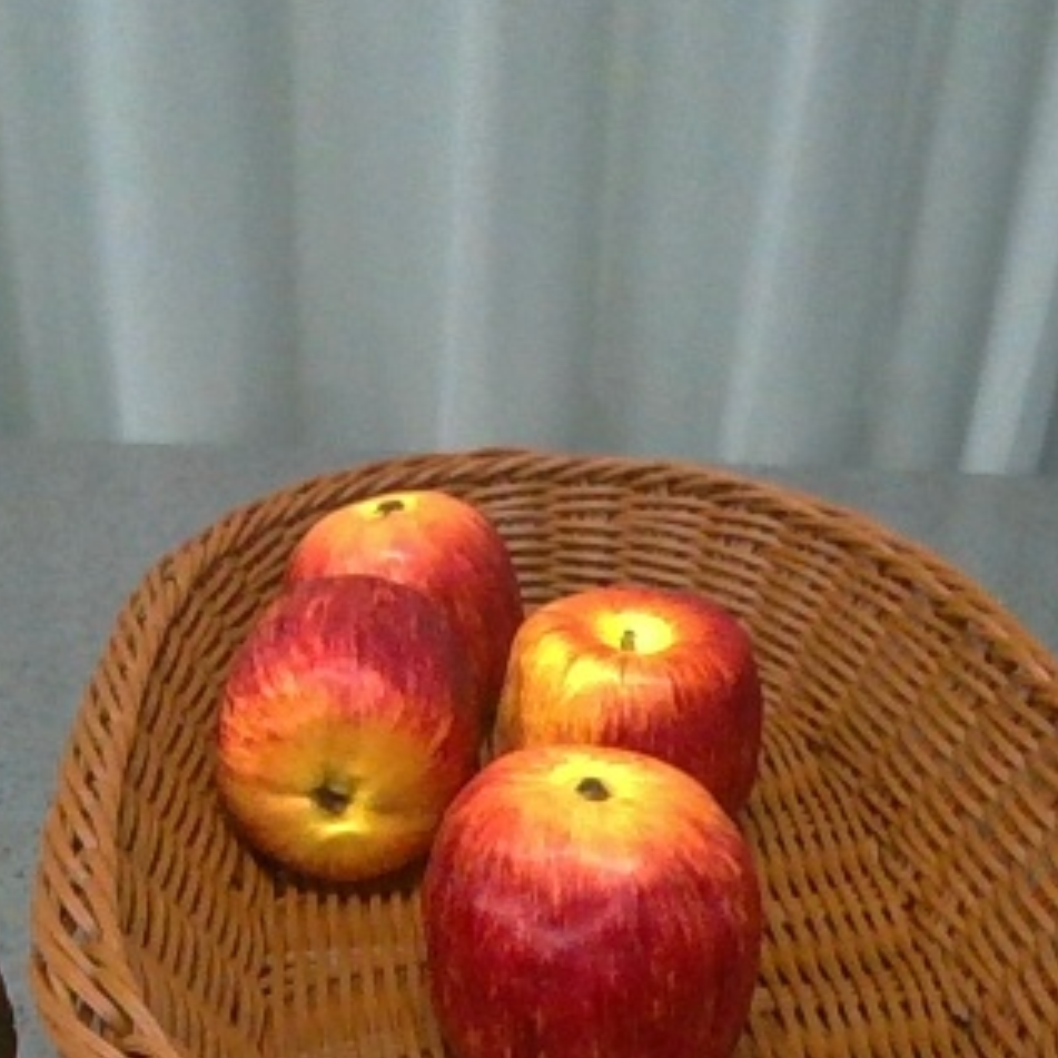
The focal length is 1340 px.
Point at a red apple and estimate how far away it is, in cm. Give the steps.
Position in the image: (589, 882)
Opposite edges: (425, 934), (759, 934)
Span in the image = 759 - 425 = 334 px
True span: about 6.4 cm
Depth = focal length * true span / span in the image = 1340 * 6.4 / 334 = 25.7 cm
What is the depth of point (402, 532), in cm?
36.7
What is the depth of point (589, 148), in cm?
61.1
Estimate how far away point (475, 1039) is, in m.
0.26
